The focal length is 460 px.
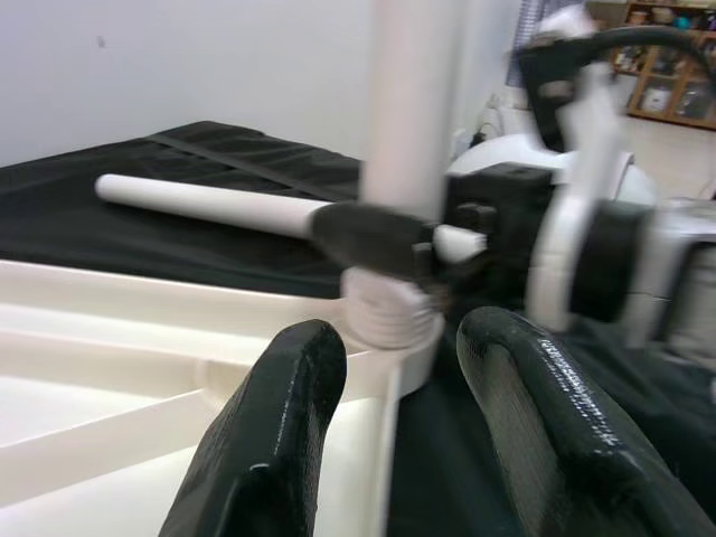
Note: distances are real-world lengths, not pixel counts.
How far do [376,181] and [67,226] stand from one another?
257 millimetres

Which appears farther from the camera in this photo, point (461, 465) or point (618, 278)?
point (461, 465)

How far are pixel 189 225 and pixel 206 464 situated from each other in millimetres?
300

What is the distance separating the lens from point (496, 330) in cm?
8.4

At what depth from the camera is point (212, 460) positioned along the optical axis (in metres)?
0.06

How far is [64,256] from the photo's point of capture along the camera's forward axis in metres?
0.29

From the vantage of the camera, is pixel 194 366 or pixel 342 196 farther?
pixel 342 196

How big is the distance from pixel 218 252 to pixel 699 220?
26.1cm

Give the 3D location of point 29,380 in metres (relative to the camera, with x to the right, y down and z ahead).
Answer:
(-0.150, 0.049, 0.202)

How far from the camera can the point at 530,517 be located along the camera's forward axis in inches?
2.76

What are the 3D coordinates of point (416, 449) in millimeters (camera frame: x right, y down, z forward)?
(24, 77, 195)

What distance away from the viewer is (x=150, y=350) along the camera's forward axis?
20.3cm

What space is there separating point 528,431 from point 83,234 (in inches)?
13.13

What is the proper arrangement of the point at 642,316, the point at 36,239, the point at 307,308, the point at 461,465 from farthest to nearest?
the point at 36,239 → the point at 307,308 → the point at 461,465 → the point at 642,316

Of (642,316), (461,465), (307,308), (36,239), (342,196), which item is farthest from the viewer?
(342,196)

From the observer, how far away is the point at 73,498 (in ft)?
0.53

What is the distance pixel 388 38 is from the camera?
6.50 inches

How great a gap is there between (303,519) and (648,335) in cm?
13.4

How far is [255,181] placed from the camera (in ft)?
1.39

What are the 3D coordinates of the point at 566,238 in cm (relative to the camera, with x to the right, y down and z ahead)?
(7.1, -1.1, 15.4)

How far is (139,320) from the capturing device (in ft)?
0.79

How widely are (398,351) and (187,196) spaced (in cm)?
21.3

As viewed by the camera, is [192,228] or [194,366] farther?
[192,228]
